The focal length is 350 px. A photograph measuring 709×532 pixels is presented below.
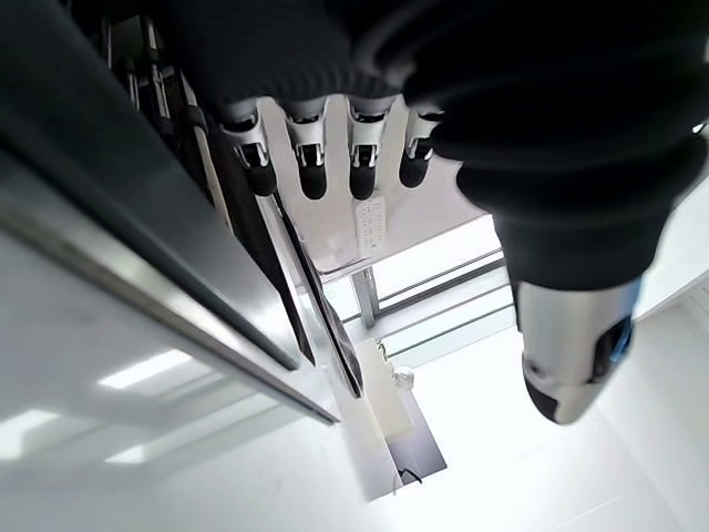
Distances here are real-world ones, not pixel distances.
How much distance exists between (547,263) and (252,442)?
0.101 m

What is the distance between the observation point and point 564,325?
0.240 feet

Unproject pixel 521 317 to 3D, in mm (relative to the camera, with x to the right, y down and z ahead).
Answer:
(37, 8, 79)

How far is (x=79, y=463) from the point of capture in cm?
6.4

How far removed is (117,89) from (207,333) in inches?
1.90

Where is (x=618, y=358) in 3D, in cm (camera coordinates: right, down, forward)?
(5.8, 1.7, 7.7)

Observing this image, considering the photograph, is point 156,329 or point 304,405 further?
point 304,405

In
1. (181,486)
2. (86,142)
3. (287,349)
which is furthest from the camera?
(287,349)

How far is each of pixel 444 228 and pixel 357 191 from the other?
830 mm

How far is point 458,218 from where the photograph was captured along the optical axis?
3.136 ft

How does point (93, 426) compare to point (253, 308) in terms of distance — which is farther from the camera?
point (253, 308)

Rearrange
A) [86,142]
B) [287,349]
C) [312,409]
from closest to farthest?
[86,142], [287,349], [312,409]

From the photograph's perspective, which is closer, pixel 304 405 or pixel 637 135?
pixel 637 135

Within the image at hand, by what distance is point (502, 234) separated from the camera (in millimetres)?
69

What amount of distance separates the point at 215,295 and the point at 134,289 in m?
0.026

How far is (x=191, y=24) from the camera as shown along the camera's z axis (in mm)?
64

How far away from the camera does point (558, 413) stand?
0.089m

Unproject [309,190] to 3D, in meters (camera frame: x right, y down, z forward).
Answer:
(-0.025, -0.049, 0.183)

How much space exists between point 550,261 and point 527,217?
0.010 m

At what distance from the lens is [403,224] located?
0.884 m

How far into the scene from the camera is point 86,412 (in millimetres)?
66

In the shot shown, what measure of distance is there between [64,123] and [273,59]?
0.128 feet

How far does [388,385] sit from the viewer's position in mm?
970
